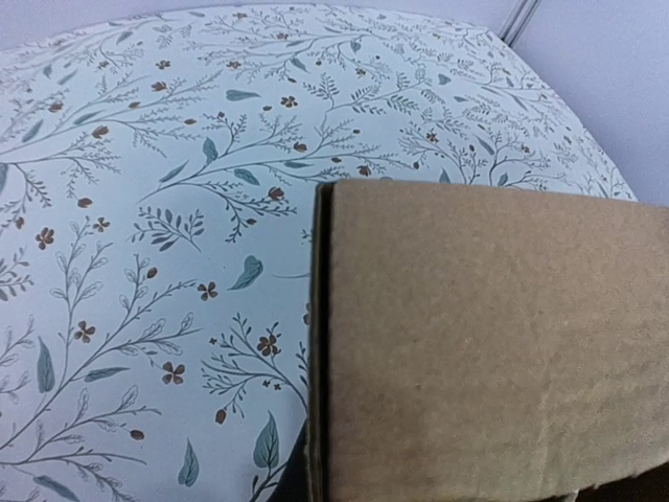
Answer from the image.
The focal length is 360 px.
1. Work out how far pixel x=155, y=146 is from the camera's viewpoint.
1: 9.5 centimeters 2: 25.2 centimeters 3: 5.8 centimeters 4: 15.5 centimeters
2
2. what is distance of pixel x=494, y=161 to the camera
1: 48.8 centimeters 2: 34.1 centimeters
2
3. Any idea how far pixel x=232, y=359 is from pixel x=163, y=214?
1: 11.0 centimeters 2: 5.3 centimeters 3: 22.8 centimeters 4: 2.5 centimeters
1
